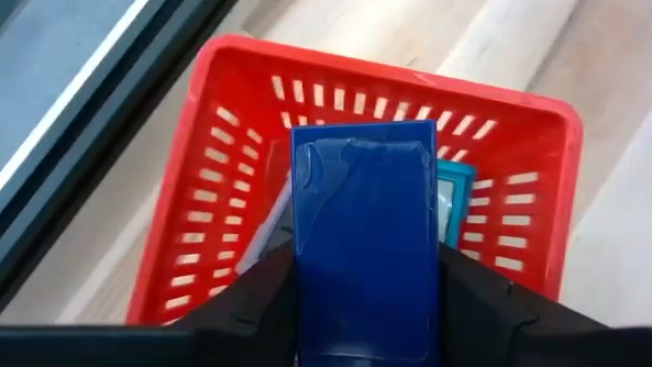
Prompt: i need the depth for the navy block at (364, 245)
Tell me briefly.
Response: The camera is 3.2 inches from the navy block at (364, 245).

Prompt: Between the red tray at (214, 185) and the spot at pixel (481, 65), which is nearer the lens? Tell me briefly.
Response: The red tray at (214, 185), I think.

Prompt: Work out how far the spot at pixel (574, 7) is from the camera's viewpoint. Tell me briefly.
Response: 6.4 inches, roughly.

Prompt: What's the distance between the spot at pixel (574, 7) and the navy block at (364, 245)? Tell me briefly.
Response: Somewhere around 6.5 inches.

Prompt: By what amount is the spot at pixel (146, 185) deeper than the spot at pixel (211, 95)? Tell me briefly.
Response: 2.1 inches farther.

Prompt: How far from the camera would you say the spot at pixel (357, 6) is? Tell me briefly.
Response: That's 6.6 inches.

